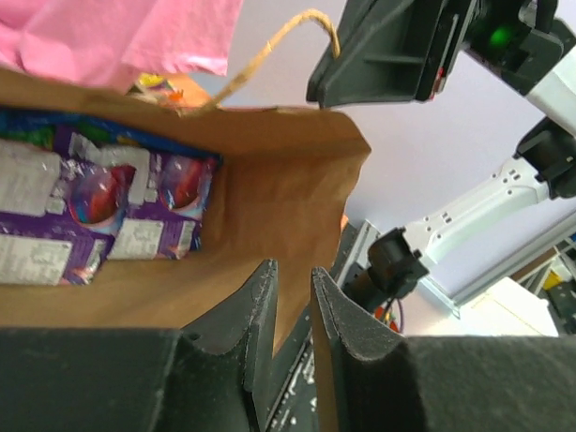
Measured from the camera, the closer of the surface at (133, 258) and the surface at (564, 387) is the surface at (564, 387).
The camera is separated from the surface at (159, 171) by 40.3 centimeters.
Relative to the camera, the surface at (351, 88) sits at a depth of 19.8 centimeters.
In terms of distance to the camera, between the surface at (321, 284) and the surface at (403, 30) the larger belongs to the surface at (403, 30).
Taking depth into account, the surface at (133, 258) and the surface at (403, 30) are 35.4 centimeters apart.
The photo places the surface at (23, 194) at a depth of 31.3 centimeters.
The surface at (321, 284) and the surface at (351, 88) are 12.6 centimeters apart.
